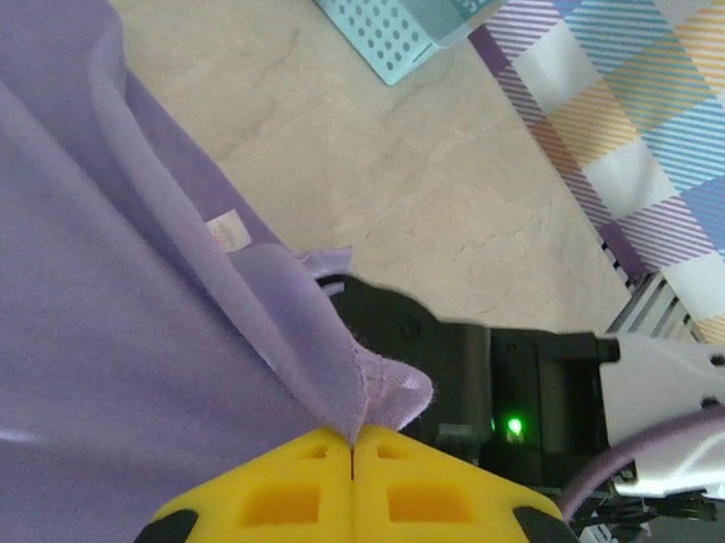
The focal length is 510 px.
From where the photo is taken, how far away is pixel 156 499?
24.4 centimetres

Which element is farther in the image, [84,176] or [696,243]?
[696,243]

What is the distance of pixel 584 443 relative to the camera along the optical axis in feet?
0.68

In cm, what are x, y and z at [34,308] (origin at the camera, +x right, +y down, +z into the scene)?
(-17.6, 2.0, 26.4)

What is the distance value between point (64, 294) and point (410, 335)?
20.5 centimetres

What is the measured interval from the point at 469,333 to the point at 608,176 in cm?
61.6

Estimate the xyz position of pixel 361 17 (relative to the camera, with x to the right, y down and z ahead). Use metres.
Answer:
(-0.001, -0.252, 0.493)

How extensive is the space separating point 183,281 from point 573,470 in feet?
0.67

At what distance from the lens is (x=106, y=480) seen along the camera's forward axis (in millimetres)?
245

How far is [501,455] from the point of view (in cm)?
21.7

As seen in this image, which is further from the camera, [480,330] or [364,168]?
[364,168]

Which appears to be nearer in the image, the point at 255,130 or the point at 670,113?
the point at 255,130

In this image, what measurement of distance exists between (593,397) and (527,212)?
1.359 ft

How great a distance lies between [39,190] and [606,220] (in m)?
0.69

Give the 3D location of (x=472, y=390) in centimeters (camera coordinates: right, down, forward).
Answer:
(3.4, 3.7, 15.7)

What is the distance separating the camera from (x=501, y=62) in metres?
0.70

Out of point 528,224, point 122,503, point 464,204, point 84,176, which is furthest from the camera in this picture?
point 528,224

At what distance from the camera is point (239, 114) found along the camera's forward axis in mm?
436

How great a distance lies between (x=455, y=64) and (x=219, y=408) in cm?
51.7

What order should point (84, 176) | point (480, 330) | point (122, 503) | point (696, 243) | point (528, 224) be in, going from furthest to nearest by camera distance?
point (696, 243)
point (528, 224)
point (84, 176)
point (122, 503)
point (480, 330)

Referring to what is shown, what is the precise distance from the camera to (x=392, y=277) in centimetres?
46.9

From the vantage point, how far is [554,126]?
700 mm

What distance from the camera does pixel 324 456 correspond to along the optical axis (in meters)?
0.08
